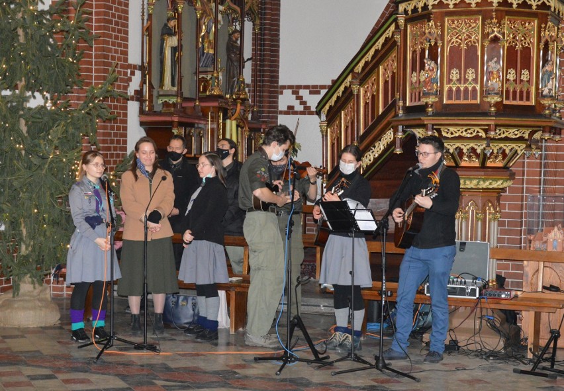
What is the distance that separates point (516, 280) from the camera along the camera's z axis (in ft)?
37.5

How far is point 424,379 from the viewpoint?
7527 mm

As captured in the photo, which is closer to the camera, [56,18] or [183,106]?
[56,18]

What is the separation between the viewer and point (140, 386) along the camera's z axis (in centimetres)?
701

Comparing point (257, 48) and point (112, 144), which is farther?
point (257, 48)

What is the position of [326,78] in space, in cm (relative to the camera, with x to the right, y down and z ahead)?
(83, -218, 1628)

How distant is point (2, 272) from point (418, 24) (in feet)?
18.2

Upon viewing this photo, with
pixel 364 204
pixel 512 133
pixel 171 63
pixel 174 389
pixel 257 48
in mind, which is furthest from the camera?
pixel 257 48

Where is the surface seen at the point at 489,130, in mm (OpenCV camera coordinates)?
(2321, -733, 9797)

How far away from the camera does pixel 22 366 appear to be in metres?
7.66

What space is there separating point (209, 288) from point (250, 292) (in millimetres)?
623

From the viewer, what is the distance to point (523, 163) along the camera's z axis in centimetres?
1136

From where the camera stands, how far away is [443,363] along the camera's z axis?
820 cm

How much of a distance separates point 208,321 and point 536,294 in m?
3.37

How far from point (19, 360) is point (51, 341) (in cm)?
86

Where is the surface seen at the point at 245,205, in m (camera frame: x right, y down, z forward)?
(-0.35, 0.09, 8.34)

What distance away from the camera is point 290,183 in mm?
8203

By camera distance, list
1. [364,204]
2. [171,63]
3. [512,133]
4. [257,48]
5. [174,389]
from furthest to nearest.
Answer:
[257,48], [171,63], [512,133], [364,204], [174,389]

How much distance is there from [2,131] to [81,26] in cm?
146

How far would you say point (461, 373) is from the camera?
780cm

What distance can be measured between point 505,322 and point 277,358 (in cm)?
265

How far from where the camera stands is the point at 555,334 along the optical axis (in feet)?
25.3

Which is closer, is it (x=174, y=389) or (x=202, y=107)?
(x=174, y=389)
